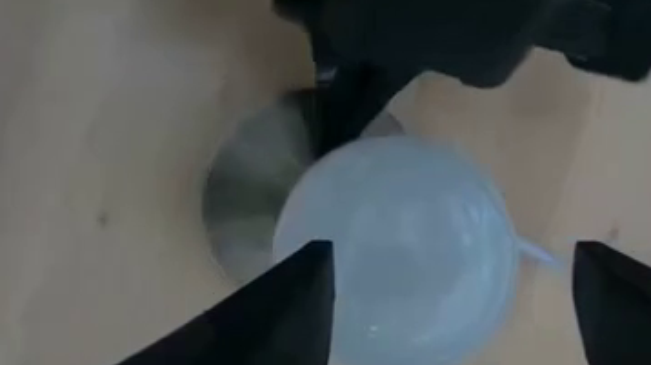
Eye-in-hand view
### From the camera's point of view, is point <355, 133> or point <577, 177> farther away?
Point <577, 177> is the more distant one.

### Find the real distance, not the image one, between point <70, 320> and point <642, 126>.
It's about 284 mm.

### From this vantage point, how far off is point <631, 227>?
Roughly 293 mm.

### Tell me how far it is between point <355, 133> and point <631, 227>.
Close to 169 mm.

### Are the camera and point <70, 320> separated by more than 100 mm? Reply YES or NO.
YES.

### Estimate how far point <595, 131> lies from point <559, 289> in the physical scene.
It's about 83 mm.

